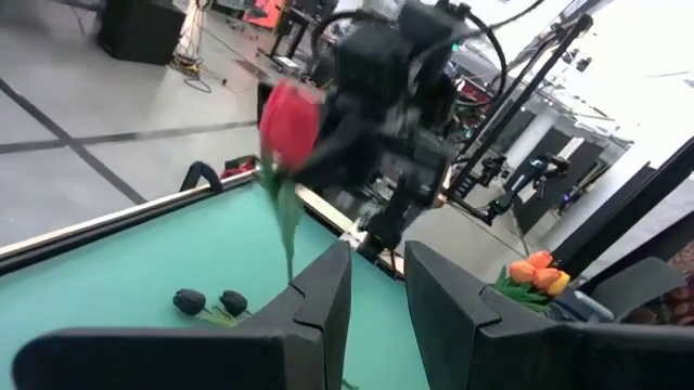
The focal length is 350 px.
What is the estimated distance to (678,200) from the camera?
279.3cm

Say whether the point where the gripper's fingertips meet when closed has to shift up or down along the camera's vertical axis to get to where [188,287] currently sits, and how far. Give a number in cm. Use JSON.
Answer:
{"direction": "down", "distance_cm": 12.8}

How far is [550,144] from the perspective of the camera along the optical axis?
4941 mm

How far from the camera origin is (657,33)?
4039 mm

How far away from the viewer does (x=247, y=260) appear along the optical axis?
2.295 feet

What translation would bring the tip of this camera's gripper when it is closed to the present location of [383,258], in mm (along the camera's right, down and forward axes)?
(78, 137, 802)

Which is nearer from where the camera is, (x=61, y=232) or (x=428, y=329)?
(x=428, y=329)

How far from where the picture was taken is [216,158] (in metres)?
2.743

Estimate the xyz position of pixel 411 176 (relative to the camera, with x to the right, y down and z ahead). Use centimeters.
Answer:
(4.8, -1.7, 27.3)

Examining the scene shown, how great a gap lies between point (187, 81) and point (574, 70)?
4833 mm

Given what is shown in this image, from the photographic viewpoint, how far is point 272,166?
232 mm

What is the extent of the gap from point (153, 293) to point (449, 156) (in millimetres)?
499

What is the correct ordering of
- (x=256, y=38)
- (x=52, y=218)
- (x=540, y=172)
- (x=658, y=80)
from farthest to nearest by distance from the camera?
(x=256, y=38)
(x=658, y=80)
(x=540, y=172)
(x=52, y=218)

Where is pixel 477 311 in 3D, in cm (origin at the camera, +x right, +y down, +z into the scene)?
(2.4, 2.1, 6.5)

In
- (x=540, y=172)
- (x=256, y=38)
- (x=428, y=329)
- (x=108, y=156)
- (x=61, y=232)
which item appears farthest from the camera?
(x=256, y=38)

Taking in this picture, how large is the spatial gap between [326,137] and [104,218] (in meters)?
0.516

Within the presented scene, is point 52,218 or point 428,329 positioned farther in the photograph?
point 52,218

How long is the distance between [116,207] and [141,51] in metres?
2.204

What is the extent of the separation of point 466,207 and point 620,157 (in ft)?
12.794

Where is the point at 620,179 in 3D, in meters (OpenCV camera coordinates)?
(3.245, -0.225, 4.152)

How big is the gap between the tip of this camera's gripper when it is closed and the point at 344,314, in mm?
30

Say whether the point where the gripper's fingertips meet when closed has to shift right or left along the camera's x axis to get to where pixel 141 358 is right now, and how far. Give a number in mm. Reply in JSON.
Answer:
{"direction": "left", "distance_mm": 31}

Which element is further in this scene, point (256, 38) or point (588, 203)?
point (256, 38)

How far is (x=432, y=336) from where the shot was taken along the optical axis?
8.3cm

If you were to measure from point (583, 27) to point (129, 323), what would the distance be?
210.2 centimetres

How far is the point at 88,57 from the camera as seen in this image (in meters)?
2.927

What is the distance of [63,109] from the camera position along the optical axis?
7.316 ft
